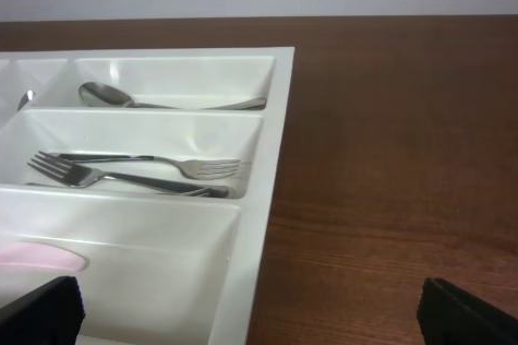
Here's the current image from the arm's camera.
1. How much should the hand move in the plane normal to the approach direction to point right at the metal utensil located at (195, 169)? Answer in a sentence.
Shift 0.049 m left and 0.070 m down.
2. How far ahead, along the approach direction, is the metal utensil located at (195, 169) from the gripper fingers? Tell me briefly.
About 0.225 m.
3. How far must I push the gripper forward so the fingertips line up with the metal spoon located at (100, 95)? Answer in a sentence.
I'd say 0.327 m.
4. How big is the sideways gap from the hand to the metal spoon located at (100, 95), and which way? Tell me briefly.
Looks like 0.169 m left.
